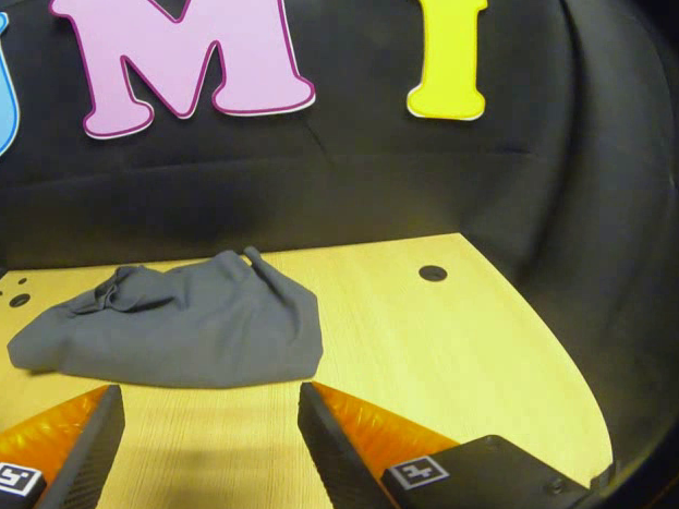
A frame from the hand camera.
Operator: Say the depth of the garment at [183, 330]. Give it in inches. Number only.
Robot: 18.5
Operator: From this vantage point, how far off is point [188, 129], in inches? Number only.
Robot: 18.0
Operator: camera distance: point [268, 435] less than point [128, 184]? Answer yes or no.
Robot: yes
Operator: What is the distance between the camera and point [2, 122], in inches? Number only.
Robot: 12.6
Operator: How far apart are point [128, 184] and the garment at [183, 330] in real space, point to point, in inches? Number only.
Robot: 11.7
